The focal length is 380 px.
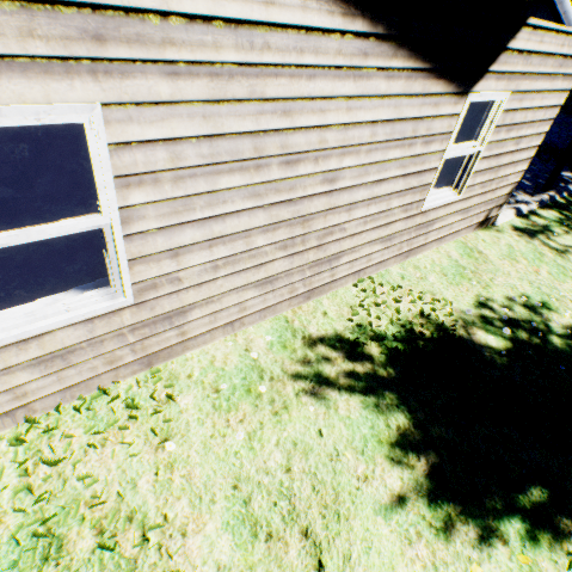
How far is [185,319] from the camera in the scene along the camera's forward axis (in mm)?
3862

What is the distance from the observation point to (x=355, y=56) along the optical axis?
3099 mm

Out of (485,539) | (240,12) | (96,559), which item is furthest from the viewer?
(485,539)

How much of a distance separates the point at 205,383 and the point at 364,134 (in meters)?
2.96

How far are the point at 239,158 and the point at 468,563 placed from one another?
12.3 feet

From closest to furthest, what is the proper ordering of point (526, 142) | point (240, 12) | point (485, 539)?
point (240, 12)
point (485, 539)
point (526, 142)

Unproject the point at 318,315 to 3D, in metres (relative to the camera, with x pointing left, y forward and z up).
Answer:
(-0.43, 4.89, -0.38)

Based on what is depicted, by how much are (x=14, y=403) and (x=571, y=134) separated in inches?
746

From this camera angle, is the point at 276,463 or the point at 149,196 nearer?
the point at 149,196

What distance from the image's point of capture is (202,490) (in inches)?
126

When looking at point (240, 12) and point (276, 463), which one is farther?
point (276, 463)

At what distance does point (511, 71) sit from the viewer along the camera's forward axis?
14.9 ft

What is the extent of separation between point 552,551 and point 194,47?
15.6ft

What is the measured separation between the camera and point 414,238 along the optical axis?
5784 mm

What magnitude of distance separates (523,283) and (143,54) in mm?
6241

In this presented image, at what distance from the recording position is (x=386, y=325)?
4.83 m

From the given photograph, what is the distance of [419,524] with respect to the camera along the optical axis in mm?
3165

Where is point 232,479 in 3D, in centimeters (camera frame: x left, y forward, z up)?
(44, 329, -164)

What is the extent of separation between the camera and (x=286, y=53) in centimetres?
274

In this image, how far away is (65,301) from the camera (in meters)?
3.21

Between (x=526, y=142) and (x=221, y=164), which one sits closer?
(x=221, y=164)

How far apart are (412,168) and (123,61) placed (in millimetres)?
3418

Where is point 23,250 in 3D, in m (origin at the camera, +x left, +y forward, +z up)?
(3.26, 5.09, 0.45)
